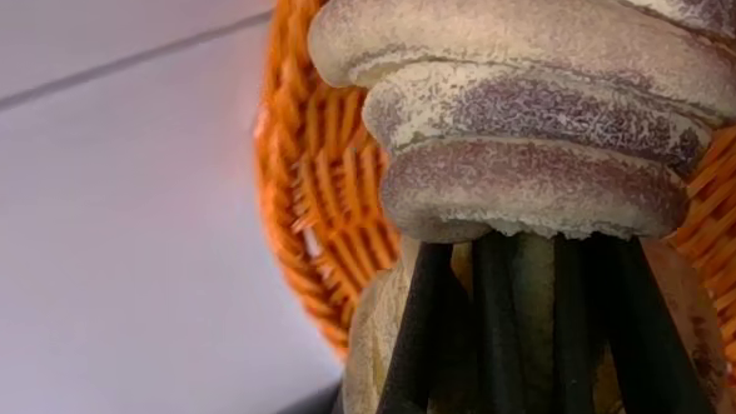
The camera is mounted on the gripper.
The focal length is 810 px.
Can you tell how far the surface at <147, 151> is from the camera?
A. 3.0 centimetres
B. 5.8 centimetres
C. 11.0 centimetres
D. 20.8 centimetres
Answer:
D.
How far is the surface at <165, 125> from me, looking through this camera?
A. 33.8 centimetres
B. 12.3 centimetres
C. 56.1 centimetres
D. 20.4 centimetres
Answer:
D.
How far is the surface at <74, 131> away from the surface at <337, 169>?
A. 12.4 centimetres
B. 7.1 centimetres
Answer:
B.
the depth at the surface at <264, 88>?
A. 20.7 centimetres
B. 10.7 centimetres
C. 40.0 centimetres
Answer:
A.
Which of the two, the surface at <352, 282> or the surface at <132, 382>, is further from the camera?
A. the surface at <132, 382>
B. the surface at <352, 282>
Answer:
A.
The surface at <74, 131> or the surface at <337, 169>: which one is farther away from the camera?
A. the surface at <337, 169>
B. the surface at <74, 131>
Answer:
A.
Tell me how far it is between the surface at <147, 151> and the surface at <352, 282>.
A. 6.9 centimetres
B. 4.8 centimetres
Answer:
A.
